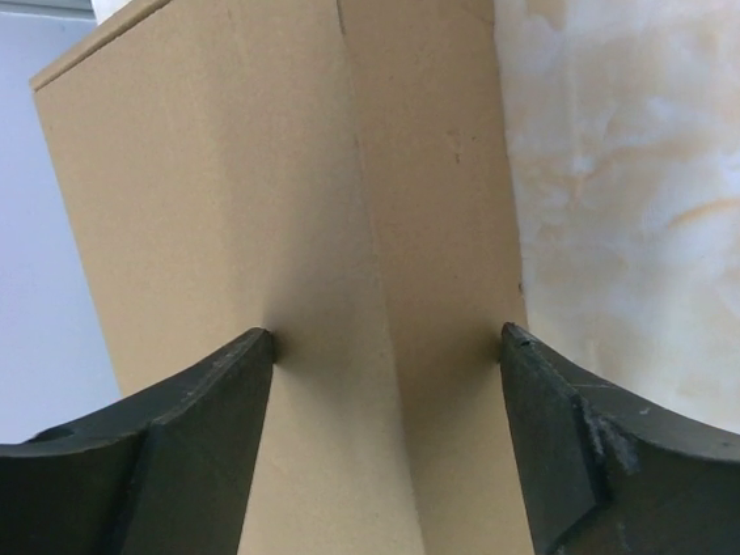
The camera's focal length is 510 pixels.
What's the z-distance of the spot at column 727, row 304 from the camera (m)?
~0.121 metres.
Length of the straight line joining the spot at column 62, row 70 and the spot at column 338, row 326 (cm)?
~16.5 centimetres.
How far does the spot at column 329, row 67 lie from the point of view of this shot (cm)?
~10.6 centimetres.
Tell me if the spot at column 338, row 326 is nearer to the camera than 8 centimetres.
No.
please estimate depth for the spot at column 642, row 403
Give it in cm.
~8.8 centimetres.
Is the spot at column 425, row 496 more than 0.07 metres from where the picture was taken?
Yes.
